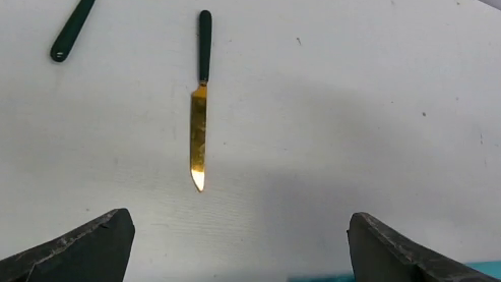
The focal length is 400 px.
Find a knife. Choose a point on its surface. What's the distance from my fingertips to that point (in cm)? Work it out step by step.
Where the fingertips would meet: pixel (238, 221), depth ≈ 14.9 cm
Knife: pixel (197, 100), depth ≈ 42.0 cm
Ahead = object depth - fingertip depth = 42.0 - 14.9 = 27.1 cm
Right of the fingertips ≈ -5.2 cm
Down from the fingertips ≈ -9.6 cm
Distance = sqrt(ahead^2 + right^2 + down^2) = sqrt(27.1^2 + (-5.2)^2 + (-9.6)^2) = 29.2 cm
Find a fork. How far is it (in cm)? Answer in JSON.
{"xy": [60, 45], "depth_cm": 36.9}
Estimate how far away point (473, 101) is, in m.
0.587
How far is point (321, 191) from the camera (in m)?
0.464
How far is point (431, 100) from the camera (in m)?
0.554
